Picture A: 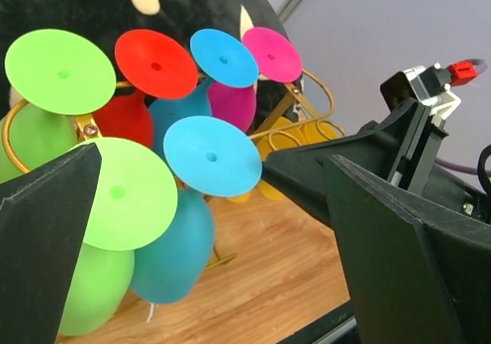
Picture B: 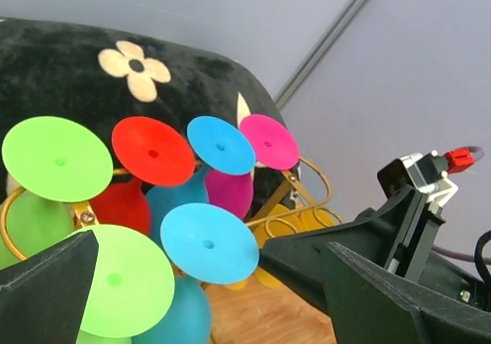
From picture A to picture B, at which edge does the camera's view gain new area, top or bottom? Top
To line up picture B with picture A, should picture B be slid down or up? Up
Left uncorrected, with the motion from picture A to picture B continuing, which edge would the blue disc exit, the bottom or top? Bottom
